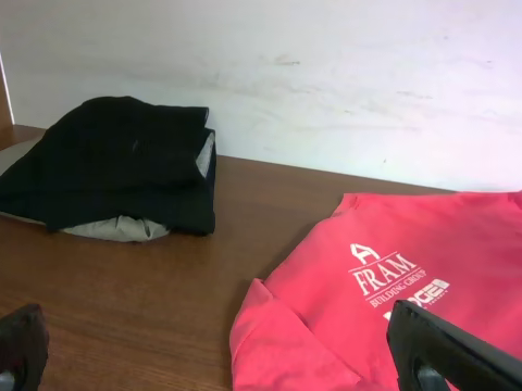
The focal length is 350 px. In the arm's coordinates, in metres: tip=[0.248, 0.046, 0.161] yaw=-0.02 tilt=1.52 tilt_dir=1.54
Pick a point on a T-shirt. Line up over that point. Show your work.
T-shirt: pixel (459, 273)
Where the gripper would land: below the image
Error right in the image ≈ 0.284 m
Error up in the image ≈ 0.236 m
Image right, in the arm's axes = (cos(yaw), sin(yaw)) = (cos(-0.02), sin(-0.02)) = (1.000, -0.020)
Image up, in the arm's axes = (-sin(yaw), cos(yaw)) = (0.020, 1.000)
Move = error right * image right + error up * image up = 0.284 * (1.000, -0.020) + 0.236 * (0.020, 1.000) = (0.289, 0.230) m
Goal = tip + move = (0.248, 0.046) + (0.289, 0.230) = (0.537, 0.276) m
Distance to move = sqrt(0.289^2 + 0.230^2) = 0.369 m
Lined up already (within 0.02 m)? 0.369 >= 0.02, so no
